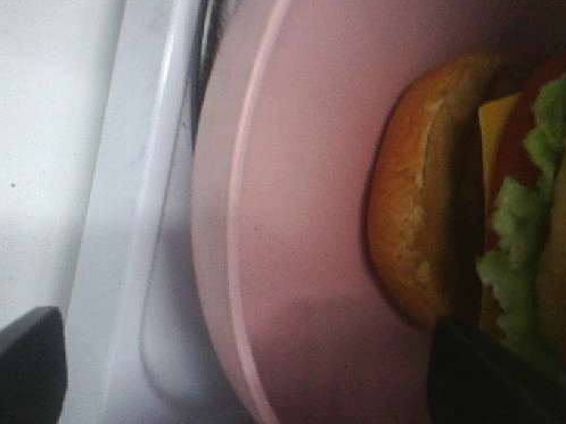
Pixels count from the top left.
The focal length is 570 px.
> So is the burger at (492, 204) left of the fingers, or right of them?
Should be right.
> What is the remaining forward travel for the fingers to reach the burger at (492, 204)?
62 millimetres more.
